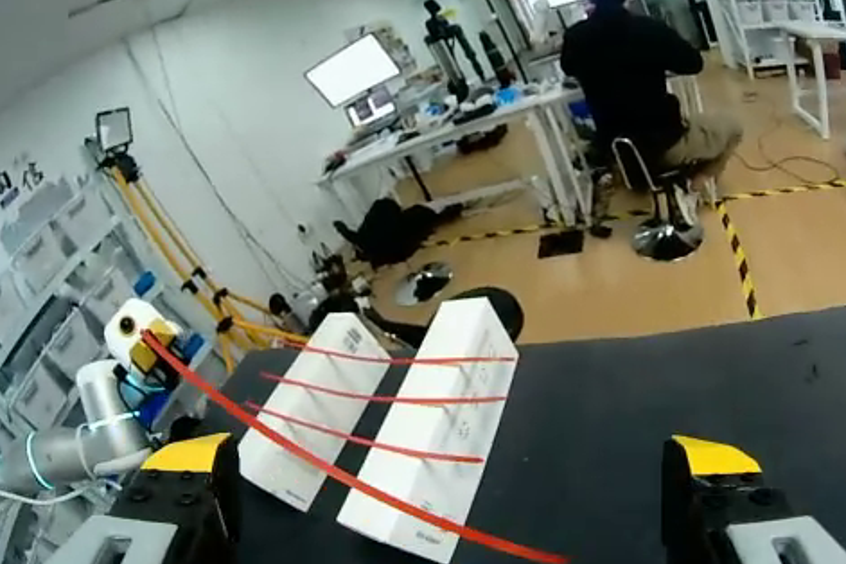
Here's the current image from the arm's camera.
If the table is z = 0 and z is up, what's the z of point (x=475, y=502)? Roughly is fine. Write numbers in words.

Zero inches.

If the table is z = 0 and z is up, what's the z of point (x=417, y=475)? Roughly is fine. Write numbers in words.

Four inches.

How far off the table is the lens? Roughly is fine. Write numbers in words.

Fifteen inches.

